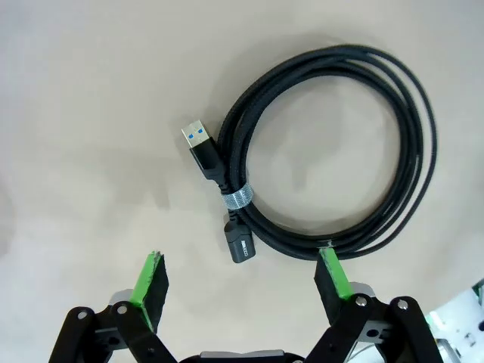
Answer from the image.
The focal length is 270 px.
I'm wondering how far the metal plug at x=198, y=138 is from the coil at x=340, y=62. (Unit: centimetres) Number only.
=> 9.1
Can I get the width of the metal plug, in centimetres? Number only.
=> 1.2
